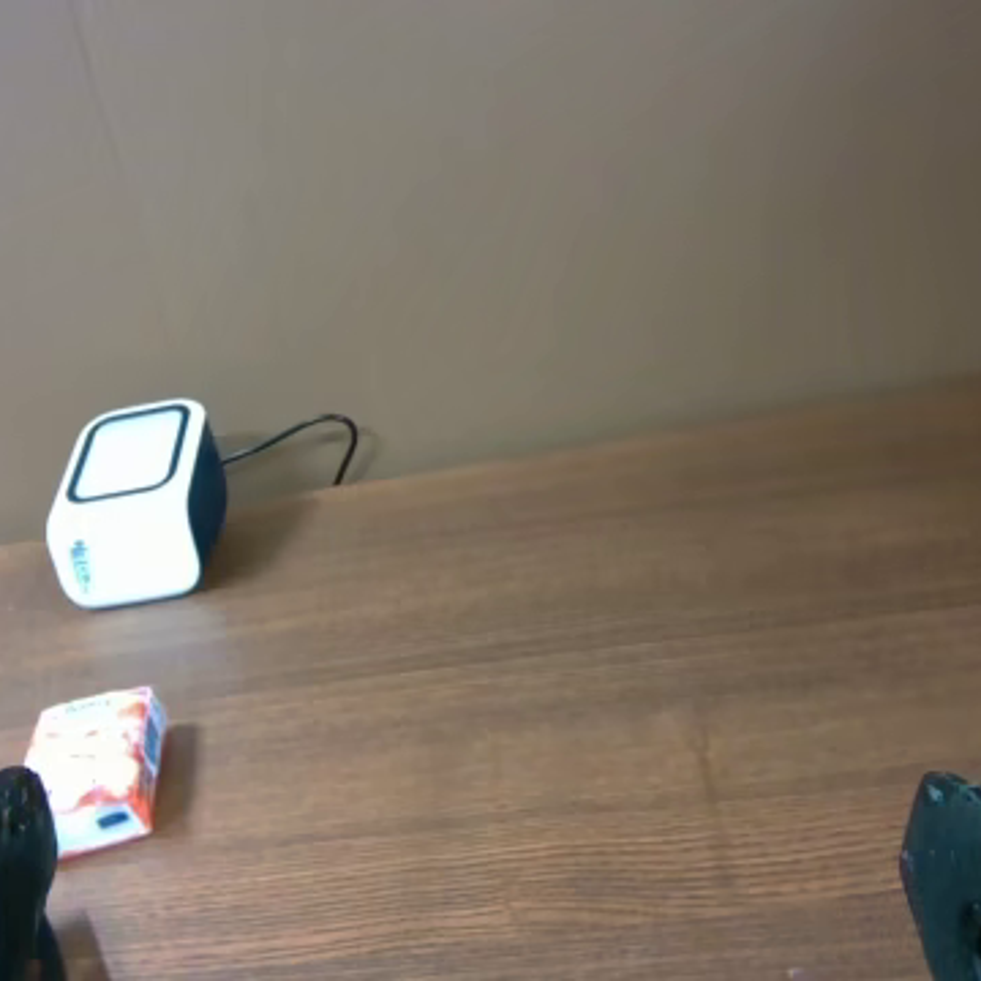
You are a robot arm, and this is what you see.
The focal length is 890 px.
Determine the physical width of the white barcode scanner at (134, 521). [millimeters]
107 millimeters.
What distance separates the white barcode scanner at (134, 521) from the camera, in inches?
20.5 inches.
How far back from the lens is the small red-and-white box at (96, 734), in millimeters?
379 millimeters.
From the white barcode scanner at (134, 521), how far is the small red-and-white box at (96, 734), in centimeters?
16.9 centimeters.
